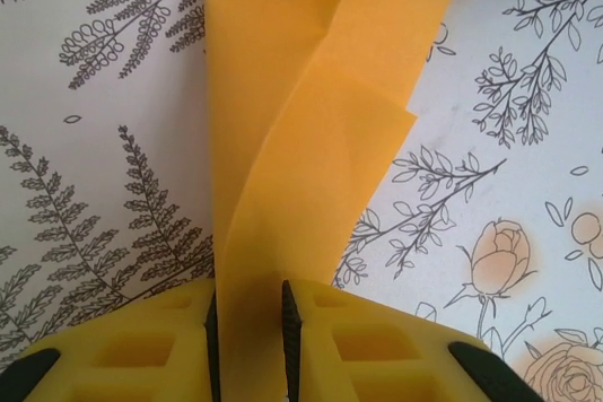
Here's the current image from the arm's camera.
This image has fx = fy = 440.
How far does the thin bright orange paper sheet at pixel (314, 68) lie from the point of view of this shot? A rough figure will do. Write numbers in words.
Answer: Nine centimetres.
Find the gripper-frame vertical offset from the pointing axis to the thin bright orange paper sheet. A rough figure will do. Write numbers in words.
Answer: Up: four centimetres.
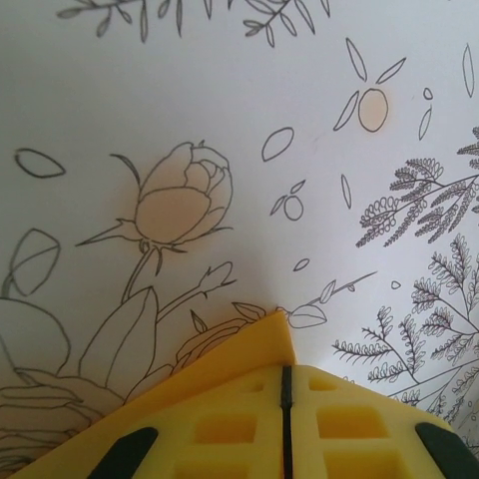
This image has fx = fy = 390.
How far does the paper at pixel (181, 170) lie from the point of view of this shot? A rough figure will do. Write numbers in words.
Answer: Seven centimetres.
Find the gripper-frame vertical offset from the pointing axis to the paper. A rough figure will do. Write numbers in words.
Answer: Up: five centimetres.
